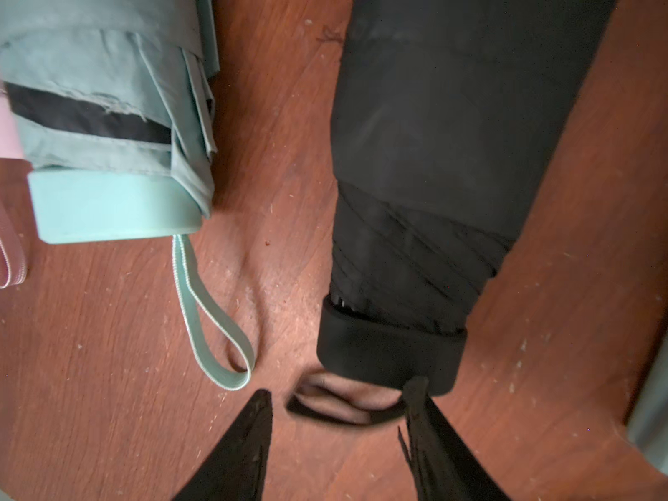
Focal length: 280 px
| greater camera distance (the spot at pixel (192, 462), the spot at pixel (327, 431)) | the spot at pixel (192, 462) |
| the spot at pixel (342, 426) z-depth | 13.8 cm |
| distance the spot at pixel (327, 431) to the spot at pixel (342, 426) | 0.8 cm |
